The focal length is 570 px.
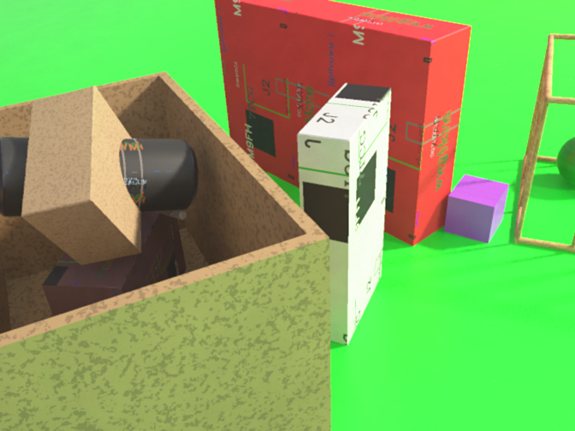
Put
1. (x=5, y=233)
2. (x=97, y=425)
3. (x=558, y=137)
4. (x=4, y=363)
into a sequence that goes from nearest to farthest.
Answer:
1. (x=4, y=363)
2. (x=97, y=425)
3. (x=5, y=233)
4. (x=558, y=137)

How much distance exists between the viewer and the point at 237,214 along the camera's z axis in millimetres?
404

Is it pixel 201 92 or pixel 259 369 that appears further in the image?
pixel 201 92

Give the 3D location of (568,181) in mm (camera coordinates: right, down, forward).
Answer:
(299, -36, 630)

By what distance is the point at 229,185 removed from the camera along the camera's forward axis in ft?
1.315

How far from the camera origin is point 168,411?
0.988 ft

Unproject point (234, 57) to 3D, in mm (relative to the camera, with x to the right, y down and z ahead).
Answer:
(-60, -180, 653)

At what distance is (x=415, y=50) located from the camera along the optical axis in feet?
1.530

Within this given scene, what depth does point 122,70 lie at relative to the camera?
1.053 meters

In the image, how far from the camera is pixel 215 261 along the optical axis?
51.7 cm

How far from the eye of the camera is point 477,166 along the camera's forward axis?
686mm

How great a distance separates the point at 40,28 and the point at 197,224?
106.0cm

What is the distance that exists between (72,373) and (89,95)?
0.183m

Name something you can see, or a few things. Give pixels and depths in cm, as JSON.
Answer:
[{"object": "block", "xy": [476, 208], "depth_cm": 54.8}, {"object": "box", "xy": [80, 178], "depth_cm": 33.2}]

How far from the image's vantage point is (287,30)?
22.35 inches

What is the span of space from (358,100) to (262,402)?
8.48 inches

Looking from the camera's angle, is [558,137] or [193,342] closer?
[193,342]

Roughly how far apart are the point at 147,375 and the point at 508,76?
0.811 metres
